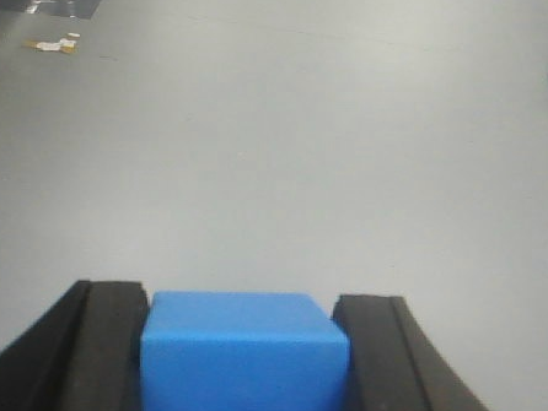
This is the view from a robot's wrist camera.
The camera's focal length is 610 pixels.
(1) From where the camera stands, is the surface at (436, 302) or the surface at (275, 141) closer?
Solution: the surface at (436, 302)
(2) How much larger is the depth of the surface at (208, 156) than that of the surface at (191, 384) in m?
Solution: 1.36 m
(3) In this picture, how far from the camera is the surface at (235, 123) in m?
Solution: 1.55 m
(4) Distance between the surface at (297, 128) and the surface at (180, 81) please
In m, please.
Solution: 0.36 m
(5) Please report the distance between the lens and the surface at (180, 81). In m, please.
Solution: 1.65 m
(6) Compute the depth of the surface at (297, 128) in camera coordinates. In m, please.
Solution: 1.56 m
